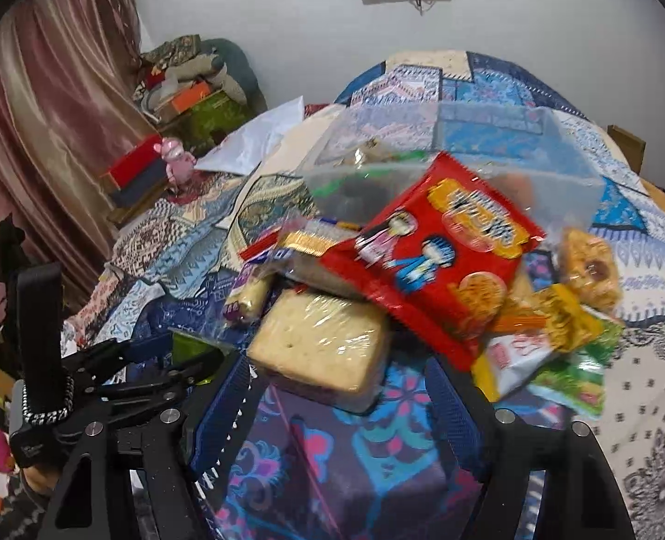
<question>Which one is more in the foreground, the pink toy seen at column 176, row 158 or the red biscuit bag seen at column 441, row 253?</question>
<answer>The red biscuit bag is closest.</answer>
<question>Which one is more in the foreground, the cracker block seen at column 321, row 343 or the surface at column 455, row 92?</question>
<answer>The cracker block seen at column 321, row 343 is closest.</answer>
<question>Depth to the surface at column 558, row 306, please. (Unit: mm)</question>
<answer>The surface at column 558, row 306 sits about 128 mm away.</answer>
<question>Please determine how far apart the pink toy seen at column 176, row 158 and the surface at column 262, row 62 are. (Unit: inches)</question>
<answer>About 35.7 in apart.</answer>
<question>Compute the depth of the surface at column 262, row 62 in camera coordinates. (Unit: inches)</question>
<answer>51.3 in from the camera.</answer>
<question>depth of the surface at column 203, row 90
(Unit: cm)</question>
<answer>It's about 123.8 cm away.</answer>
